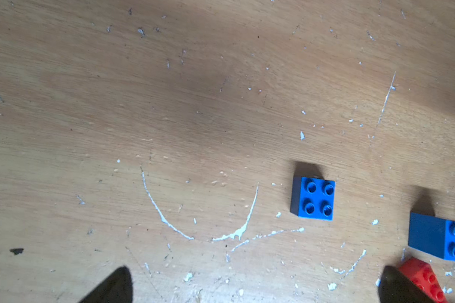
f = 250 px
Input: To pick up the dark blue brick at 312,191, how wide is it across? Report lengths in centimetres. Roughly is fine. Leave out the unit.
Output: 4
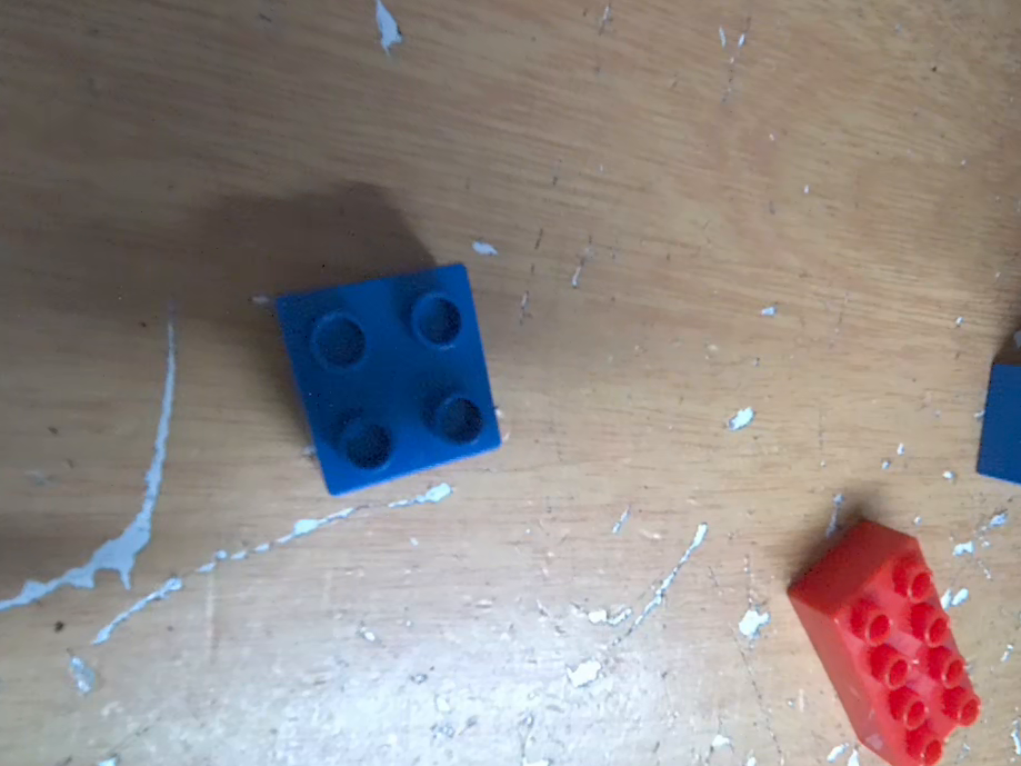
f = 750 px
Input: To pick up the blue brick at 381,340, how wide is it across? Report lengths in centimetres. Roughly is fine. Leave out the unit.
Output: 3
